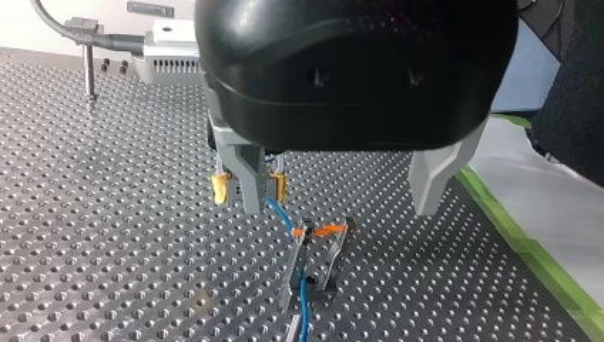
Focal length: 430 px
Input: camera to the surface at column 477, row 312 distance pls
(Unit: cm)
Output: 43.7 cm.
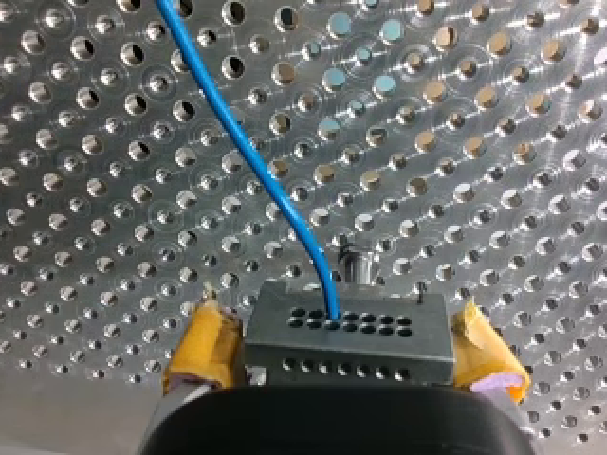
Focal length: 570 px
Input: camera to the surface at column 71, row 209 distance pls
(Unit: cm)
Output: 26.9 cm.
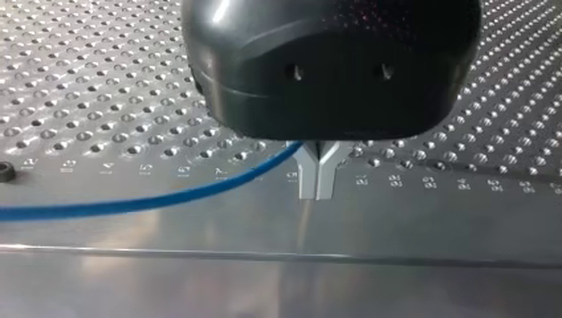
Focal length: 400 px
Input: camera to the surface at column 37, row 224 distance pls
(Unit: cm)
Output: 18.5 cm.
